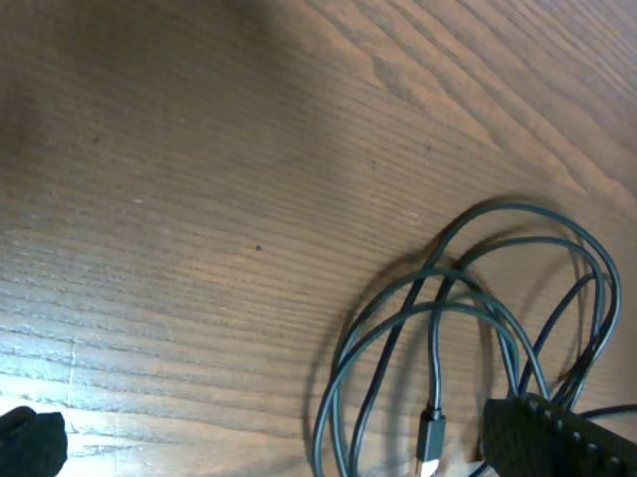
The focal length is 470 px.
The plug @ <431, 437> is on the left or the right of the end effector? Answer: right
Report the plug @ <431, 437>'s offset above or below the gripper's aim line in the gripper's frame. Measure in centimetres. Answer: down 14.1 cm
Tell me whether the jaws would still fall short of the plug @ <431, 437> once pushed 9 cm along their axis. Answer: yes
